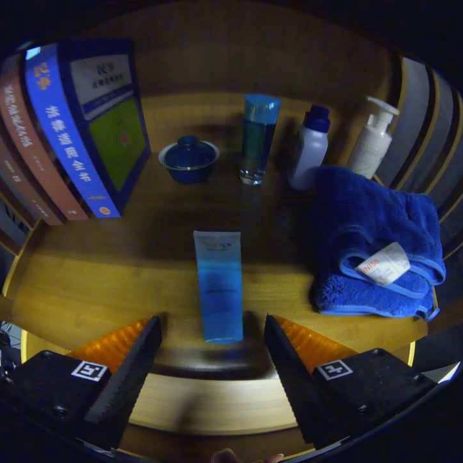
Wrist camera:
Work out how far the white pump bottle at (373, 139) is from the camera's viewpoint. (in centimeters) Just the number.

17.8

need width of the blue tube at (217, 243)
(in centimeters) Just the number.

3.7

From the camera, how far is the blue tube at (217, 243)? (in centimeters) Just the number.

21.5

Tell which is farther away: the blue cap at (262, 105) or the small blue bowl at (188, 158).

small blue bowl

